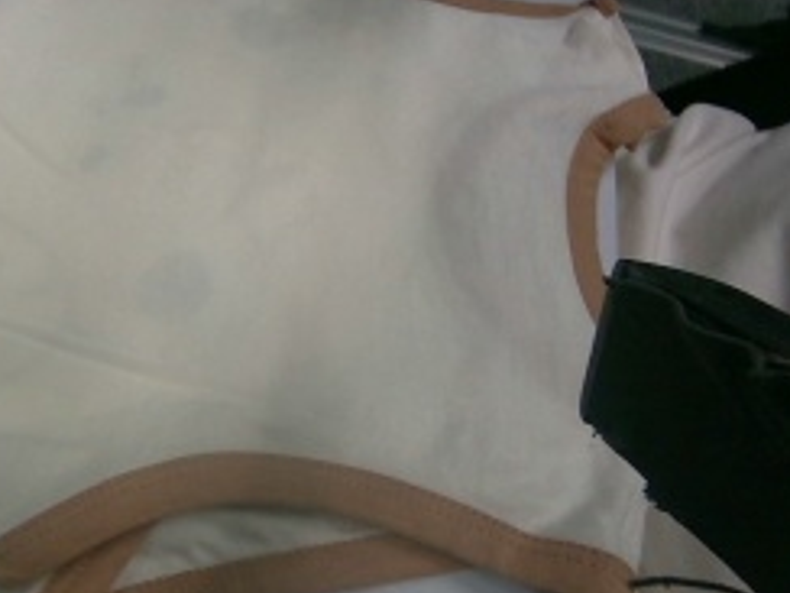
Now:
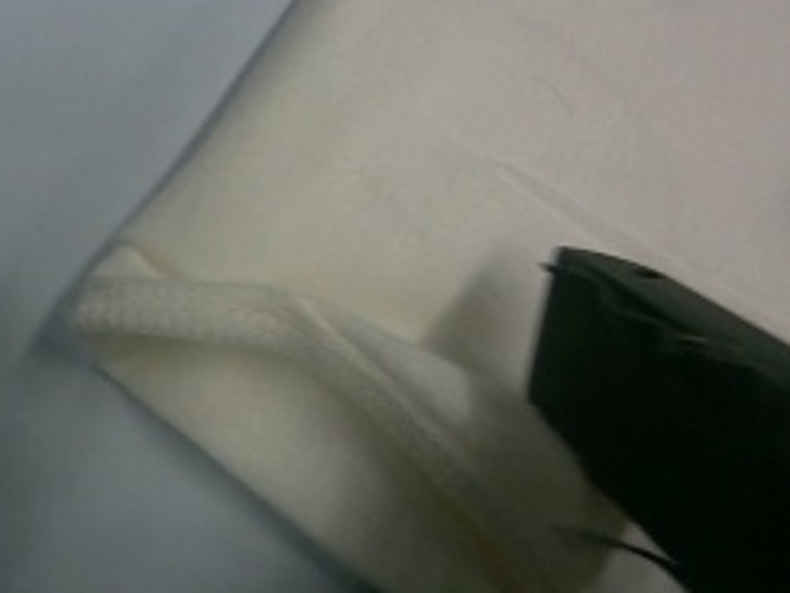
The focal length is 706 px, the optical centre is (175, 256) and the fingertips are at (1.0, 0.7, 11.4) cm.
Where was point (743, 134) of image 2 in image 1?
[117, 246]
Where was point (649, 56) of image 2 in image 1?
[58, 212]
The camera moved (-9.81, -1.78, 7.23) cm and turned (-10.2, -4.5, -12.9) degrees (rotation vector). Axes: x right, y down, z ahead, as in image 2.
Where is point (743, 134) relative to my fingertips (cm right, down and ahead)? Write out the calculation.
In image 1: (117, 246)
Lens distortion: small
With the camera's turn undone = (117, 246) rotated by (10.2, 4.5, 12.9) degrees = (190, 113)
Parallax in x = 190 - 743 = -553 px
Pixels from centre = 190 - 175 = 15 px
Depth = (focal length * move right - pixels from centre * move ahead) / parallax = (706 * (-9.81) - 15 * 7.23) / (-553) = (-6925.86 - 108.45) / (-553) = -7034.31 / (-553) = 12.7 cm
Right of the camera = (x - centre x) * depth / focal length = (743 - 175) * 12.7 / 706 = 10.2 cm
Down from the camera = (y - centre y) * depth / focal length = (134 - 256) * 12.7 / 706 = -2.2 cm
Offset = (right, down, depth) - fingertips = (10.2, -2.2, 12.7) - (1.0, 0.7, 11.4) = (9.2, -2.9, 1.3) cm
If I closed now, would that point be between the fingertips? no
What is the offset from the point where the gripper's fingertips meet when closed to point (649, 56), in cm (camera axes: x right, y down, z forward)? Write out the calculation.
In image 1: (58, 212)
Lens distortion: small
With the camera's turn undone = (58, 212) rotated by (10.2, 4.5, 12.9) degrees = (139, 65)
Parallax in x = 139 - 649 = -510 px
Pixels from centre = 139 - 175 = -36 px
Depth = (focal length * move right - pixels from centre * move ahead) / parallax = (706 * (-9.81) - (-36) * 7.23) / (-510) = (-6925.86 - (-260.28)) / (-510) = -6665.58 / (-510) = 13.1 cm
Right of the camera = (x - centre x) * depth / focal length = (649 - 175) * 13.1 / 706 = 8.8 cm
Down from the camera = (y - centre y) * depth / focal length = (56 - 256) * 13.1 / 706 = -3.7 cm
Offset = (right, down, depth) - fingertips = (8.8, -3.7, 13.1) - (1.0, 0.7, 11.4) = (7.8, -4.4, 1.7) cm
If I closed now, would that point be between the fingertips? no
